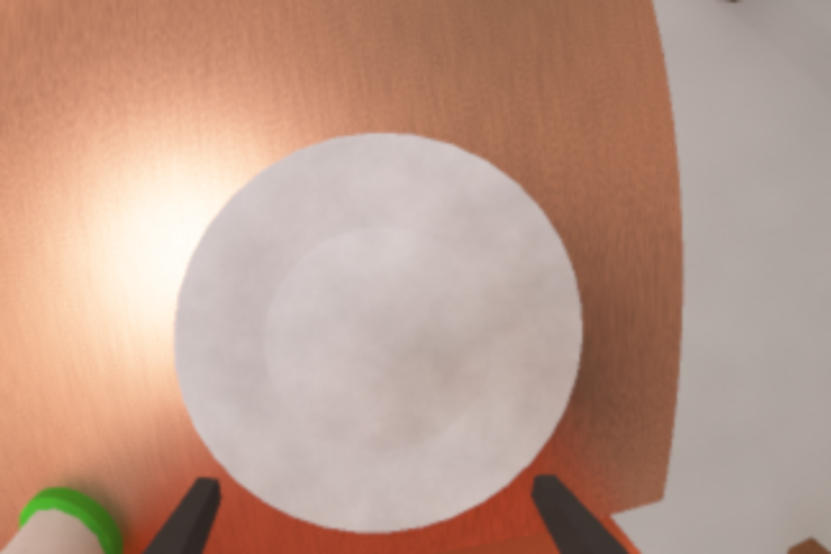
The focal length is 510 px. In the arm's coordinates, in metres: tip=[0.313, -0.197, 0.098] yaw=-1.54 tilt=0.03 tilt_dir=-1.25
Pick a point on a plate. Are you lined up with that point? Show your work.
Plate: at (378, 332)
Where the gripper would land: (354, 346)
Error right in the picture ≈ 0.015 m
Error up in the picture ≈ 0.010 m
Picture right, in the arm's axes = (cos(yaw), sin(yaw)) = (cos(-1.54), sin(-1.54)) = (0.031, -1.000)
Picture up, in the arm's axes = (-sin(yaw), cos(yaw)) = (1.000, 0.031)
Move = error right × picture right + error up × picture up = 0.015 × (0.031, -1.000) + 0.010 × (1.000, 0.031) = (0.010, -0.015) m
New position = tip + move = (0.313, -0.197) + (0.010, -0.015) = (0.323, -0.212) m
Length of the move = √(0.010² + (-0.015)²) = 0.018 m
Lined up (within 0.02 m)? 0.018 < 0.02, so yes
